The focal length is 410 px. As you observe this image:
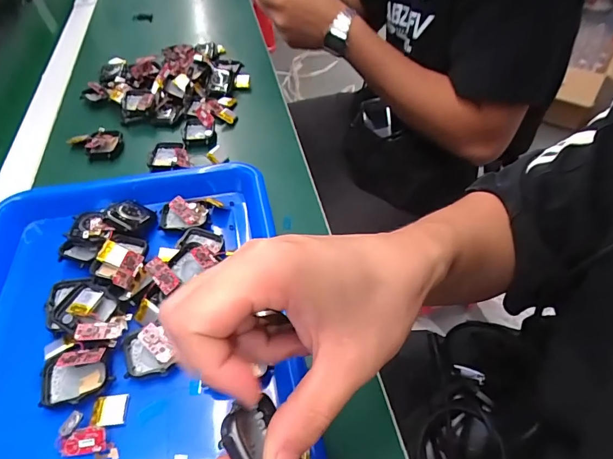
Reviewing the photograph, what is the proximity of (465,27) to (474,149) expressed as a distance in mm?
149

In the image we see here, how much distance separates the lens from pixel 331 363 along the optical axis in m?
0.17

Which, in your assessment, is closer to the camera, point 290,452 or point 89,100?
point 290,452

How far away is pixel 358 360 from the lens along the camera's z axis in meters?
0.17

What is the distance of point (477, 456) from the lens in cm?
45.4

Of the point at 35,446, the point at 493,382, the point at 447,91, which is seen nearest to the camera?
the point at 35,446

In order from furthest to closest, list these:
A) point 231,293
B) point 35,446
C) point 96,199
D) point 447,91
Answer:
1. point 447,91
2. point 96,199
3. point 35,446
4. point 231,293

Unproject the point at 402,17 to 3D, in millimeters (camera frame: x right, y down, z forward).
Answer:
(155, -346, 669)

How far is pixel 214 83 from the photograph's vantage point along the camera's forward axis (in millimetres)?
548

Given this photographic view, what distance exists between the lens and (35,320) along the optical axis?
12.09 inches

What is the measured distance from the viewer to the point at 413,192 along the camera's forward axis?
0.66 meters

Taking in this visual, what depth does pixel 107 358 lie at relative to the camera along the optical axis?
28.1 cm

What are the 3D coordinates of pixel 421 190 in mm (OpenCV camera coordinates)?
(185, -63, 665)

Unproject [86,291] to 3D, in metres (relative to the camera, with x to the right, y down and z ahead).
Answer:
(-0.169, 0.048, 0.304)

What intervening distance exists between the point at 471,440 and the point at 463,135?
0.36 meters

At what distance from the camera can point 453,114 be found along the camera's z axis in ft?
1.70

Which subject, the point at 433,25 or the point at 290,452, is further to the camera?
the point at 433,25

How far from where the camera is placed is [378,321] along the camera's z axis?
0.18 m

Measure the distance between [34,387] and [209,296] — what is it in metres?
0.21

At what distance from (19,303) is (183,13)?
75.75 inches

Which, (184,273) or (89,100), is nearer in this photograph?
(184,273)

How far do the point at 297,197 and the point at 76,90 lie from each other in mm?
345

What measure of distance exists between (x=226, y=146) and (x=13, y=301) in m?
0.26
